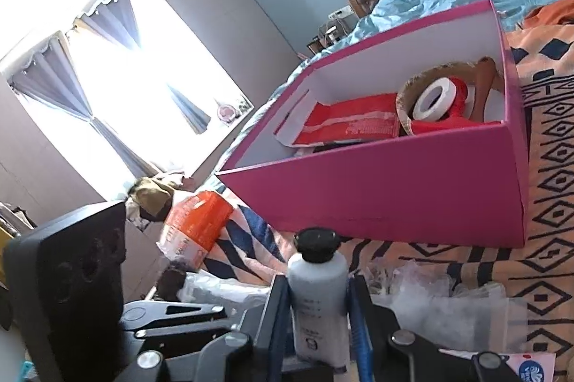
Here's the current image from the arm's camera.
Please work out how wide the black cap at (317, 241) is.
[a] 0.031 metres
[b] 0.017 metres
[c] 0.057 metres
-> [b]
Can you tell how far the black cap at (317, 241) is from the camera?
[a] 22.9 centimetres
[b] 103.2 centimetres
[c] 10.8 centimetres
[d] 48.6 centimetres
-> [c]
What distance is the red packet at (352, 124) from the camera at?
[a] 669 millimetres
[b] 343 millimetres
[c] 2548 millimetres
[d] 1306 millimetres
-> [b]
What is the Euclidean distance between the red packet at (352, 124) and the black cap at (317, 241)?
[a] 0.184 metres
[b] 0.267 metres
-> [b]
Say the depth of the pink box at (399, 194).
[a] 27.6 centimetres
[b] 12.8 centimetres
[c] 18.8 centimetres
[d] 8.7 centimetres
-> [c]
